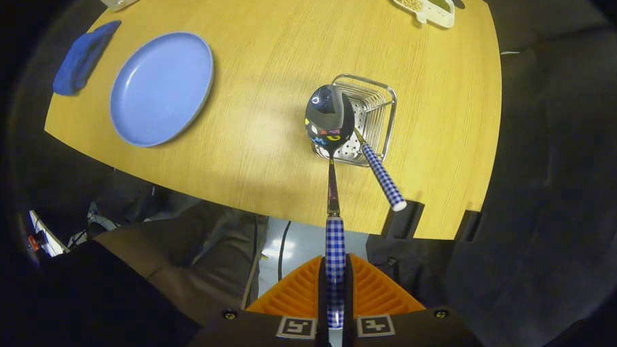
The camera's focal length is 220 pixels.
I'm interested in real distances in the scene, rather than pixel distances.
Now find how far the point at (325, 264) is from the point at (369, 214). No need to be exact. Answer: 22cm
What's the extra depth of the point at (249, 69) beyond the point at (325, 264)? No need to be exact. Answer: 16cm
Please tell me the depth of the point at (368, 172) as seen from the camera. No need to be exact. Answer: 33cm
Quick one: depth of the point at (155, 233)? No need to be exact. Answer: 41cm
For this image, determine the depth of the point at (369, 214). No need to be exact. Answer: 34cm
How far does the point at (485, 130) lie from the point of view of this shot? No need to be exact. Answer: 33cm
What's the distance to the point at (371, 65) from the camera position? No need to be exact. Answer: 30cm
